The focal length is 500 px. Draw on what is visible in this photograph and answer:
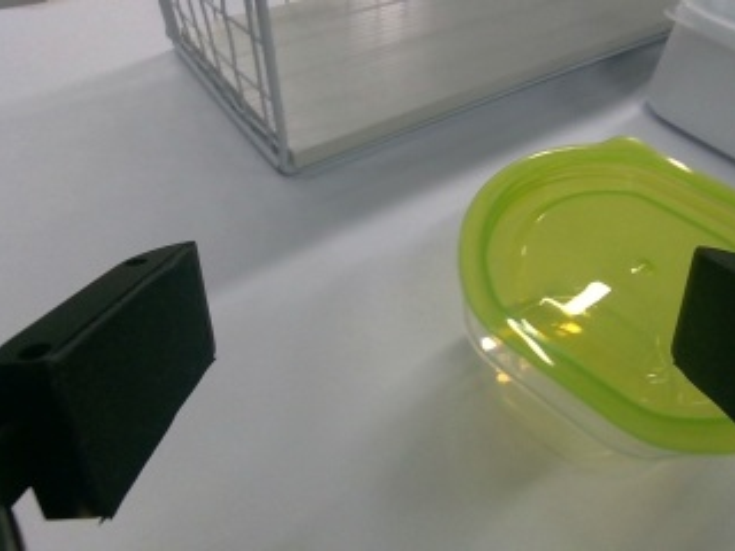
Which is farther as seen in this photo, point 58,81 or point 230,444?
point 58,81

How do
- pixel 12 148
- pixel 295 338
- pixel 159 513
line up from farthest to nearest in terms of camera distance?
pixel 12 148, pixel 295 338, pixel 159 513

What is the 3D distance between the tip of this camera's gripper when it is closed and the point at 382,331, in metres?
0.087

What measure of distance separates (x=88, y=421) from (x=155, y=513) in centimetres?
10.8

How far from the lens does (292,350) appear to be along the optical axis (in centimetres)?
18.9

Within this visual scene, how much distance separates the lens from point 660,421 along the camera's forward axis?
114mm

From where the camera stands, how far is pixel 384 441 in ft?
0.543

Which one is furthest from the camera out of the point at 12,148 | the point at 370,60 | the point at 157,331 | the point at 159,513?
the point at 370,60

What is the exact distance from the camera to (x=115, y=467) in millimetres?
68

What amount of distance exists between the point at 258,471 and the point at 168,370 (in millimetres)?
93

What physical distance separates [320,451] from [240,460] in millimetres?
25

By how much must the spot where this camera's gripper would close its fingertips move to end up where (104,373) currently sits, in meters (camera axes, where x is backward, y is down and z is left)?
(0.043, 0.011, 0.053)

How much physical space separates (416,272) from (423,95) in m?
0.118

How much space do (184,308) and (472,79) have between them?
0.253m

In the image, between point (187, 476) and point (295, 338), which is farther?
point (295, 338)

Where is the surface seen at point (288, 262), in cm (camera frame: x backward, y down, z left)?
(-21.6, -0.5, 3.3)

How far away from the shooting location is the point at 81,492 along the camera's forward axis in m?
0.064

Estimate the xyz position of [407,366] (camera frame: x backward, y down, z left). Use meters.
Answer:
(-0.184, 0.034, -0.015)

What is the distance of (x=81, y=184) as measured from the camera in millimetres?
247

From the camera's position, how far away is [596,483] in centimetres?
15.6

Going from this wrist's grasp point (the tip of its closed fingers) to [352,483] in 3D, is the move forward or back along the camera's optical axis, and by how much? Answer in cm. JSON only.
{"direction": "forward", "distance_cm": 4.7}

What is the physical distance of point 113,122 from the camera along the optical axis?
279 millimetres

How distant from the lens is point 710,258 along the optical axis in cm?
8.2

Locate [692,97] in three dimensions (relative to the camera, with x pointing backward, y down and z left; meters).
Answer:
(-0.260, -0.098, -0.179)

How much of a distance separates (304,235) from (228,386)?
7.7 cm

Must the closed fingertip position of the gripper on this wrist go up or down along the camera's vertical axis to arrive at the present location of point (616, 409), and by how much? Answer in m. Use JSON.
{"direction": "down", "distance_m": 0.030}

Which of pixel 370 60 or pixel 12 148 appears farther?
pixel 370 60
